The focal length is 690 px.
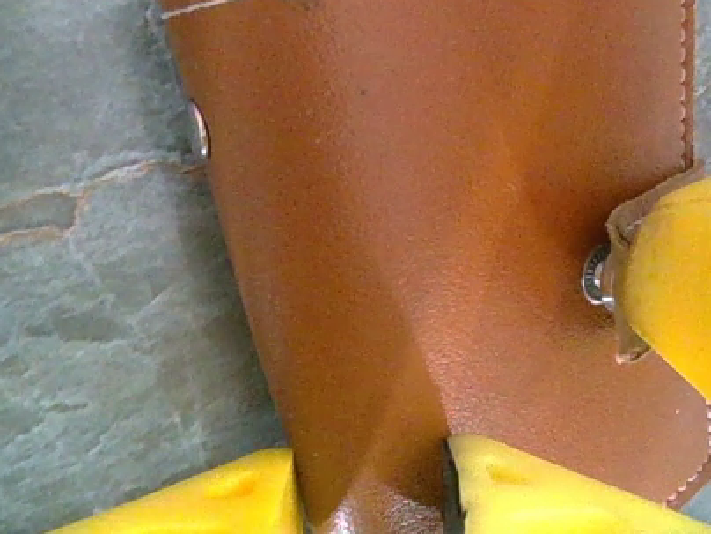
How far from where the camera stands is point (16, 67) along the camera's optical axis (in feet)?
0.24

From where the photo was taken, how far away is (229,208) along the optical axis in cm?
7.8

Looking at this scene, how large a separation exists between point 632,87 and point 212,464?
0.256ft

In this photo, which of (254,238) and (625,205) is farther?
(625,205)

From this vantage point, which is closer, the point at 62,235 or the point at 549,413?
the point at 62,235

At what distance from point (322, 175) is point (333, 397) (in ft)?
0.09

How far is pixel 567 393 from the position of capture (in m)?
0.11

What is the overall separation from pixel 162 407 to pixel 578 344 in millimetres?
60

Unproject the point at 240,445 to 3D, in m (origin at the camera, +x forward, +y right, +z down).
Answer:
(0.097, -0.016, 0.024)

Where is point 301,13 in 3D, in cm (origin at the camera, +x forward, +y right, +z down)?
(6.9, -0.5, -2.6)

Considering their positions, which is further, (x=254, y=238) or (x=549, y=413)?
(x=549, y=413)

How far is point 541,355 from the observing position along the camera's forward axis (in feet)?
0.33

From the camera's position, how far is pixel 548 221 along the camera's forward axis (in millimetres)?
94

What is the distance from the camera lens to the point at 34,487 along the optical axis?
0.08 m

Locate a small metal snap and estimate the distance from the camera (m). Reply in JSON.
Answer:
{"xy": [593, 272], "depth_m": 0.101}

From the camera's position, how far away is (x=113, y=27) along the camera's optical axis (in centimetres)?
7.7

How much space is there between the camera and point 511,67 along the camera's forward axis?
0.08m
